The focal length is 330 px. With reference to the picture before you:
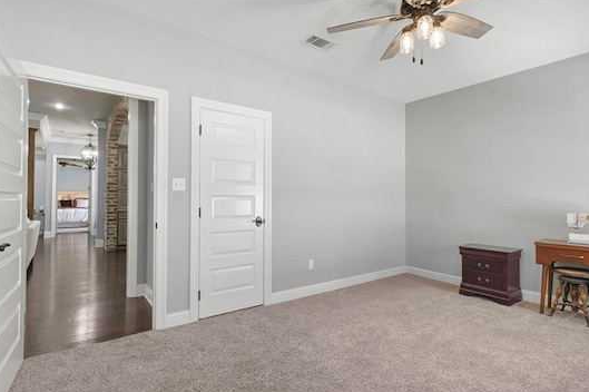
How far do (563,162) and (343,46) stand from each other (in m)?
2.85

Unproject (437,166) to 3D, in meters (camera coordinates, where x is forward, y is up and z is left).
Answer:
(4.99, 0.45, -2.17)

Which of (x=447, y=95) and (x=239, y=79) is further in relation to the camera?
(x=447, y=95)

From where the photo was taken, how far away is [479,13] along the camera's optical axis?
2.82 m

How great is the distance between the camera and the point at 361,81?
4451mm

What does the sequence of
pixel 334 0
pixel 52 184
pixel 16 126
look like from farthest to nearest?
pixel 52 184 → pixel 334 0 → pixel 16 126

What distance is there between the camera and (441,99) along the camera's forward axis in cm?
492

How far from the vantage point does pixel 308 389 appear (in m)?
2.05

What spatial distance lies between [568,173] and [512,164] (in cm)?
57

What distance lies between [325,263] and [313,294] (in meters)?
0.44

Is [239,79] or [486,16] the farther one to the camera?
[239,79]

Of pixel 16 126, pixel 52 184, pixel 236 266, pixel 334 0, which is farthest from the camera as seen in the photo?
pixel 52 184

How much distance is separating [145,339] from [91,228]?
9.01 metres

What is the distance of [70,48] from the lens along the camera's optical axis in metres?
2.55

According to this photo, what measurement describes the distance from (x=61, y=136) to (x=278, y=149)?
30.2ft

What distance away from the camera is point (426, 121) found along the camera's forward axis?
5113 mm

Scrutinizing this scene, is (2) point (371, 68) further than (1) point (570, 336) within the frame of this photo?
Yes

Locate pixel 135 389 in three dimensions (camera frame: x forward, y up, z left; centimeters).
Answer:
(203, -122, 101)

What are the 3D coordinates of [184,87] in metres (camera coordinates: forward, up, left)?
(3.13, 1.05, 1.07)

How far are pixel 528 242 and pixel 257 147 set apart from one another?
11.4 ft

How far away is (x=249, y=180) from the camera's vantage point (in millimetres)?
3591

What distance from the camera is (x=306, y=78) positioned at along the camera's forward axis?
4.08 meters

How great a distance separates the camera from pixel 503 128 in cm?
427
